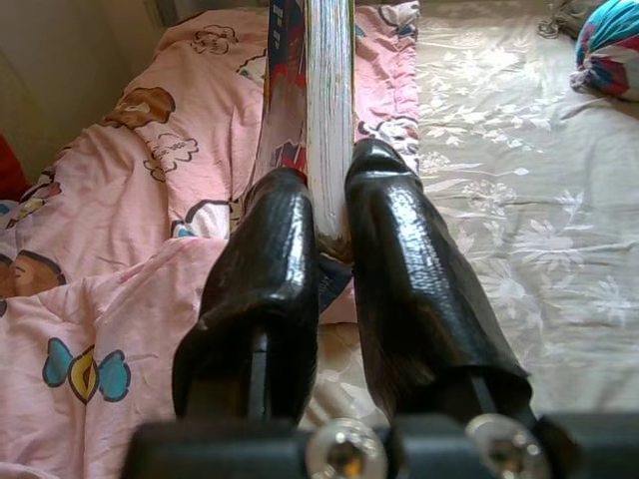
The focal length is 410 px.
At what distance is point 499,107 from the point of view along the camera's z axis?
78.6 centimetres

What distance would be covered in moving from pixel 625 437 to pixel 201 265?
0.401 m

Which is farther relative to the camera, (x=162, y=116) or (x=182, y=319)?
(x=162, y=116)

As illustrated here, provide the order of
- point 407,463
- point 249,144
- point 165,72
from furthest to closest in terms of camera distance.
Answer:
1. point 165,72
2. point 249,144
3. point 407,463

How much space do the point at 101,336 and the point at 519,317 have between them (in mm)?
467

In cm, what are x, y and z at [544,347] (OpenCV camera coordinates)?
(25.9, 12.7, 44.4)

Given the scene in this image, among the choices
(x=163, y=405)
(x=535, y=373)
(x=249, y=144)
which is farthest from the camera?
(x=249, y=144)

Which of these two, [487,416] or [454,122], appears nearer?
[487,416]

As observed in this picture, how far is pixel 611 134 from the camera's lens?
696 millimetres

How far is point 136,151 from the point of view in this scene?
0.709 meters

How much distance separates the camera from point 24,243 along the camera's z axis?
0.564 meters

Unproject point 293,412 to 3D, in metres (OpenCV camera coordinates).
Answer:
(-0.004, 0.035, 0.079)

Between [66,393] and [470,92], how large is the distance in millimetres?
854

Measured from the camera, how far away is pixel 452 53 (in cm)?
95.0

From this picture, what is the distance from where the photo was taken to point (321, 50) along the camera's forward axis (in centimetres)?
8.7

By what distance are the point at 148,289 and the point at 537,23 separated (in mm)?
1140

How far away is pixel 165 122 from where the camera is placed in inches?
30.38

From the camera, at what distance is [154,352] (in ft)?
1.269

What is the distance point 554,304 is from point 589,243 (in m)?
0.127

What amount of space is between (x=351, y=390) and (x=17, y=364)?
35.4 cm

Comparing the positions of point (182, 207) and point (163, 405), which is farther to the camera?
point (182, 207)

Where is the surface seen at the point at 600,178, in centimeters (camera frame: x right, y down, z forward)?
(45.8, -9.1, 62.9)

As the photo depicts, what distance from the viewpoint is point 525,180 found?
25.20 inches
